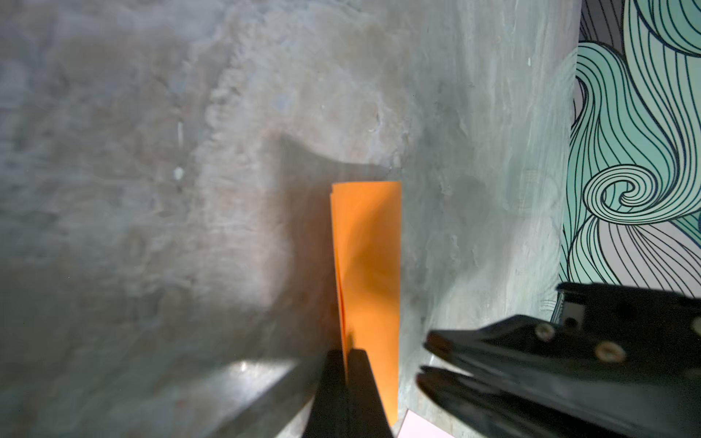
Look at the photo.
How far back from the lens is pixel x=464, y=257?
179mm

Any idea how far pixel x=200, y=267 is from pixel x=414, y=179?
101mm

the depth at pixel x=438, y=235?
150mm

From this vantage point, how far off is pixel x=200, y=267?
66mm

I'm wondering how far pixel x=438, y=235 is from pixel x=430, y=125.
60mm

